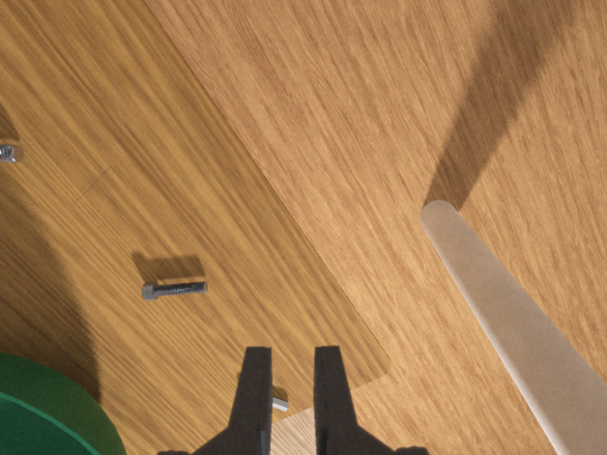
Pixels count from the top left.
The spot at pixel (493, 136) and the spot at pixel (97, 253): which is further from the camera?
spot at pixel (493, 136)
I want the one farther from the camera, the spot at pixel (508, 118) or the spot at pixel (192, 309).
spot at pixel (508, 118)
When you look at this picture and think about how far things are from the camera, which would you say is nearer, the spot at pixel (247, 60) or the bowl at pixel (52, 404)?
bowl at pixel (52, 404)
how about the bolt at pixel (171, 289), is it farther than 15 centimetres from the camera
Yes
Depth reading at the spot at pixel (553, 294)? I need it in cm. Digits only.
111.0
I want to know how far the spot at pixel (602, 307) is from the camera. I need it in cm. Digits only.
112.5
